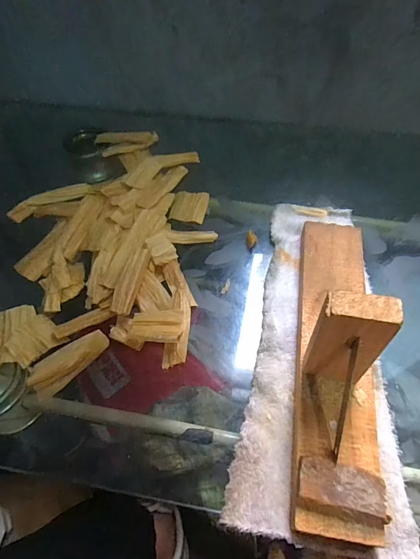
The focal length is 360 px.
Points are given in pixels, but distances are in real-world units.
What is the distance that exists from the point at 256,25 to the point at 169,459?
0.576 meters

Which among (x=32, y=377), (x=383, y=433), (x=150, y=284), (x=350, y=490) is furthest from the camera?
(x=150, y=284)

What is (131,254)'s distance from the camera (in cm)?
37.2

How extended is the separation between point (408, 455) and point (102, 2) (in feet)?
2.621

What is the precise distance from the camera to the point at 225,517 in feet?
0.841

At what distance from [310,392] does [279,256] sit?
0.486 ft

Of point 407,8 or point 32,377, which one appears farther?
point 407,8

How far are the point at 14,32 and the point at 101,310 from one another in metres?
0.448

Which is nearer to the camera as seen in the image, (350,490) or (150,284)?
(350,490)

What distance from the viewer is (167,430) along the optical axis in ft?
1.263

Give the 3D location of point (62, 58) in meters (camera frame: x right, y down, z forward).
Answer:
(-0.218, -0.326, 0.529)

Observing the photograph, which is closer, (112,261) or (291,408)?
(291,408)

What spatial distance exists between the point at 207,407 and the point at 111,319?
0.238 meters

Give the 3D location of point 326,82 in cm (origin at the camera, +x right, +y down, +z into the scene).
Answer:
(15.5, -26.4, 48.0)

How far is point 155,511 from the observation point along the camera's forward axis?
1.707ft

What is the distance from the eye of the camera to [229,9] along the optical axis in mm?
437

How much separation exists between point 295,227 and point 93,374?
0.381 meters

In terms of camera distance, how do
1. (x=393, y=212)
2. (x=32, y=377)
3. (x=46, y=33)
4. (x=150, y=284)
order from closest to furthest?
(x=32, y=377), (x=150, y=284), (x=46, y=33), (x=393, y=212)

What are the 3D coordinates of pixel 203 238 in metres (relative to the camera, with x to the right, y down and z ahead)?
(-0.007, -0.046, 0.398)

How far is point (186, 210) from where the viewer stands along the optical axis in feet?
1.408

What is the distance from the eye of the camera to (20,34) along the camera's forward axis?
51.2cm

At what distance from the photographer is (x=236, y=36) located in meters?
0.458

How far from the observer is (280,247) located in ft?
1.265
